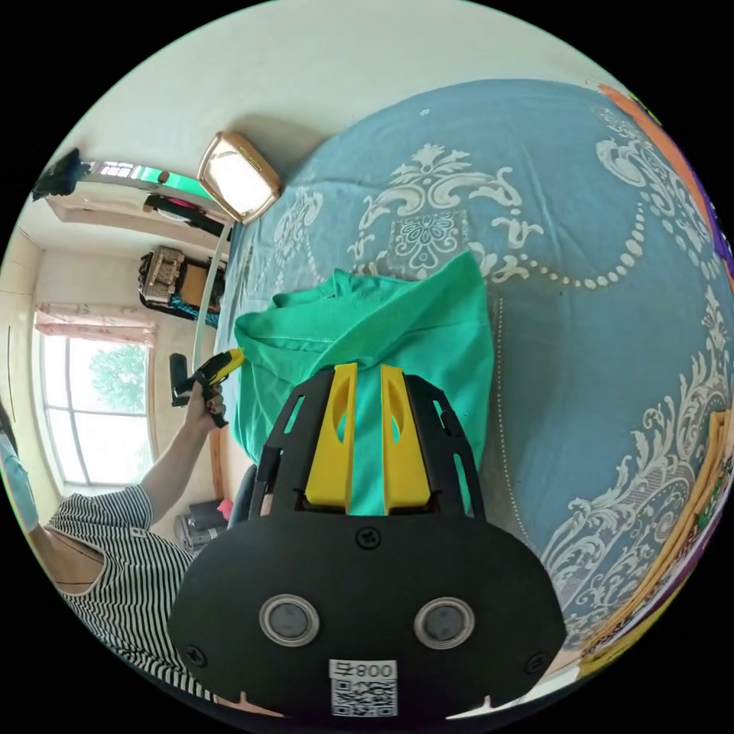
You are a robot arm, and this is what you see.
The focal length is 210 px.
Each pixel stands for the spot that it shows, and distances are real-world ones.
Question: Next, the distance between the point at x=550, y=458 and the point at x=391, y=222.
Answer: about 43.3 centimeters

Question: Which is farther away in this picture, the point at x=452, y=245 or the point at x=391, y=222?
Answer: the point at x=391, y=222

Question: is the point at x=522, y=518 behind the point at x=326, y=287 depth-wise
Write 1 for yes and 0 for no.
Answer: 0

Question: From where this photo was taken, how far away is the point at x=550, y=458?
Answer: about 17.1 centimeters

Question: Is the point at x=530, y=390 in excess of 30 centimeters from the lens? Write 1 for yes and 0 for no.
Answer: 0

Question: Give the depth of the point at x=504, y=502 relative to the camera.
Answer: about 19.4 centimeters

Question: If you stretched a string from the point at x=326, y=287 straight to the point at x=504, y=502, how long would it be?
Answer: about 47.1 centimeters

